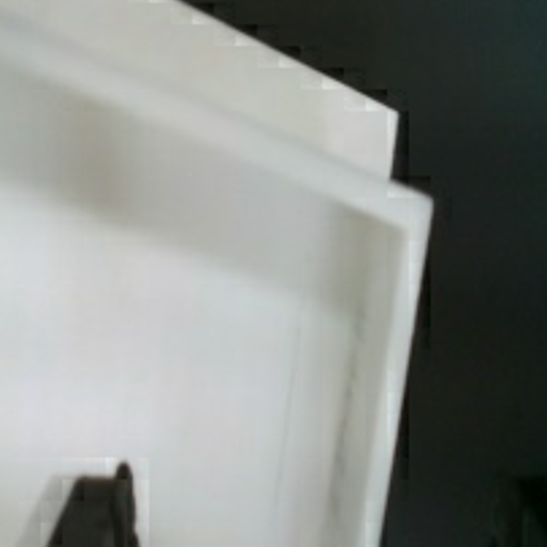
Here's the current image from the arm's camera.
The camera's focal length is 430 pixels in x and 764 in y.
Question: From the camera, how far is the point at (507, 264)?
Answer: 21.6 centimeters from the camera.

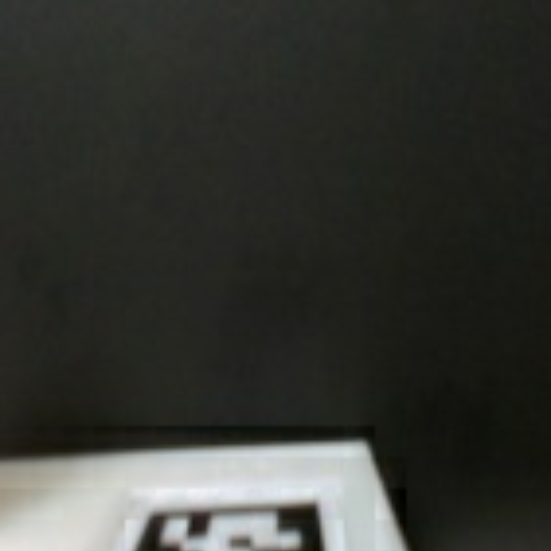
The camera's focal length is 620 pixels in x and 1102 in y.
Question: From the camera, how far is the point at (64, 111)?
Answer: 9.2 centimeters from the camera.

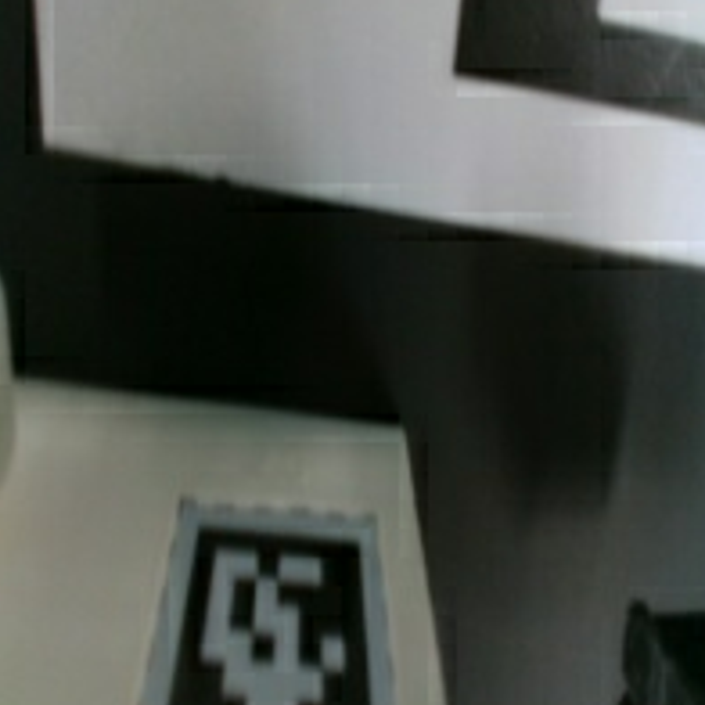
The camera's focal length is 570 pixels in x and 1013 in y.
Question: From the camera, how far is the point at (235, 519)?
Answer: 7.3 centimeters from the camera.

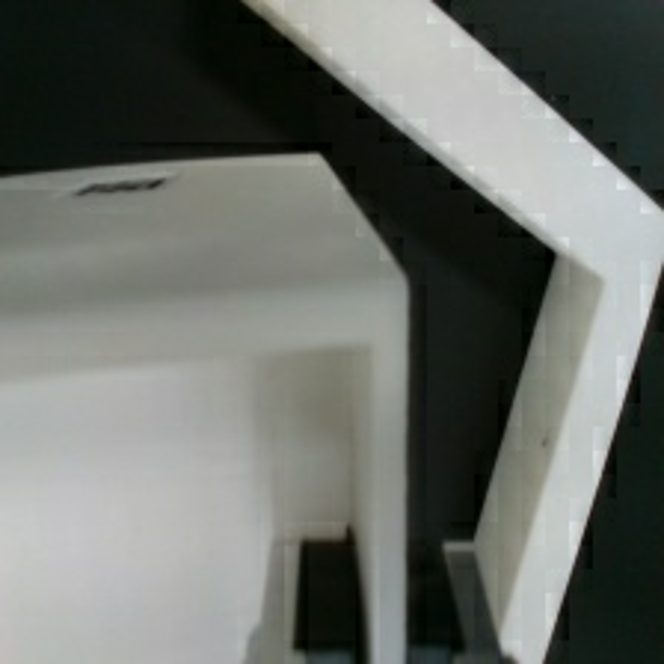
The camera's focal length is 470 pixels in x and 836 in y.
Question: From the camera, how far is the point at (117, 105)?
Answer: 15.9 centimeters from the camera.

